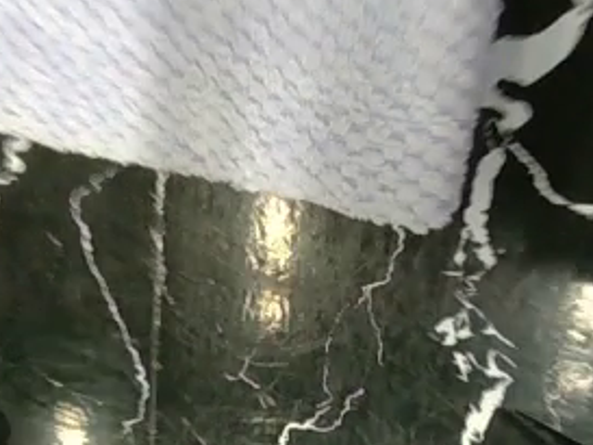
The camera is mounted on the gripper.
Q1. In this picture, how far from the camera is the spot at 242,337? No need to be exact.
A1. 9 in

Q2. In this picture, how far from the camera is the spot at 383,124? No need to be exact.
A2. 6 in

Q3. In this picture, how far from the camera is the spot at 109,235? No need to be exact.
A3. 9 in

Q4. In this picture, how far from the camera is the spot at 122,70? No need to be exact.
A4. 7 in

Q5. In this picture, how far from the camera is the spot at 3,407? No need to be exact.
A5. 10 in

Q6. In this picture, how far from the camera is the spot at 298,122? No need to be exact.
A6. 7 in

